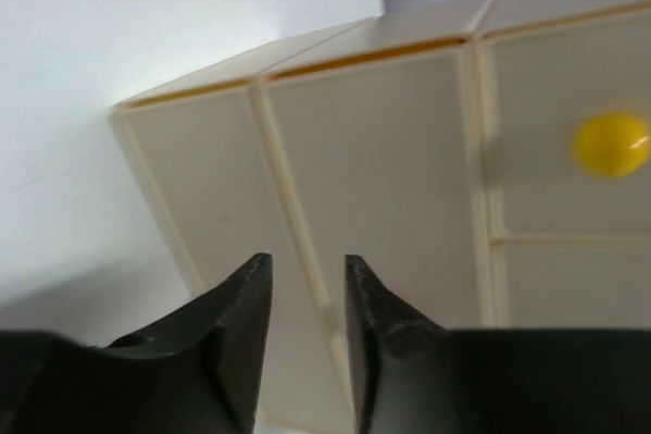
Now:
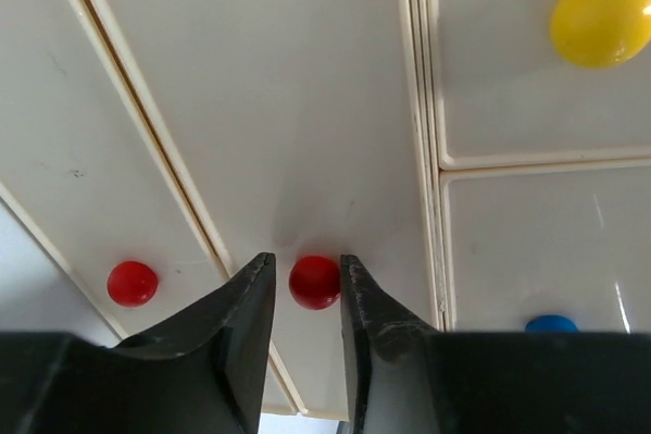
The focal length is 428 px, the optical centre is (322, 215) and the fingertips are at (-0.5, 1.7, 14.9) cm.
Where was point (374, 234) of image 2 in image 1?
[440, 290]
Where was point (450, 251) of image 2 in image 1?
[506, 306]
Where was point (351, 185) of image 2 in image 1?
[426, 249]
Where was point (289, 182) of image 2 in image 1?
[381, 246]
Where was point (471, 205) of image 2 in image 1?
[520, 269]
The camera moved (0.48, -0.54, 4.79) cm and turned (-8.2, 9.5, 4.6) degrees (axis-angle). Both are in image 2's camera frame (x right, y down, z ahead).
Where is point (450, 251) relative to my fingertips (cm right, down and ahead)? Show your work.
Same point in image 1: (506, 306)
Lens distortion: small
Without the rotation = (506, 306) rotated by (8.2, -9.5, -4.6) degrees = (428, 229)
Parallax in x = 428 - 450 = -22 px
Pixels from centre = 428 - 322 = 106 px
Depth = (focal length * move right - pixels from centre * move ahead) / parallax = (428 * 0.48 - 106 * 4.79) / (-22) = (205.44 - 507.74) / (-22) = -302.3 / (-22) = 13.7 cm
Right of the camera = (x - centre x) * depth / focal length = (450 - 322) * 13.7 / 428 = 4.1 cm
Down from the camera = (y - centre y) * depth / focal length = (251 - 215) * 13.7 / 428 = 1.2 cm
Offset = (right, down, depth) - fingertips = (4.1, 1.2, 13.7) - (-0.5, 1.7, 14.9) = (4.6, -0.5, -1.2) cm
Between the fingers? maybe
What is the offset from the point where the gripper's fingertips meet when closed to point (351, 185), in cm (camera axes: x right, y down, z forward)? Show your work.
Same point in image 1: (426, 249)
Lens distortion: small
Without the rotation = (426, 249) rotated by (8.2, -9.5, -4.6) degrees = (353, 182)
Parallax in y = 182 - 185 = -3 px, too small to triangulate
Estimated depth ~ 13.0 cm
Right of the camera = (x - centre x) * depth / focal length = (351 - 322) * 13.0 / 428 = 0.9 cm
Down from the camera = (y - centre y) * depth / focal length = (185 - 215) * 13.0 / 428 = -0.9 cm
Offset = (right, down, depth) - fingertips = (0.9, -0.9, 13.0) - (-0.5, 1.7, 14.9) = (1.4, -2.6, -1.9) cm
Between the fingers? no
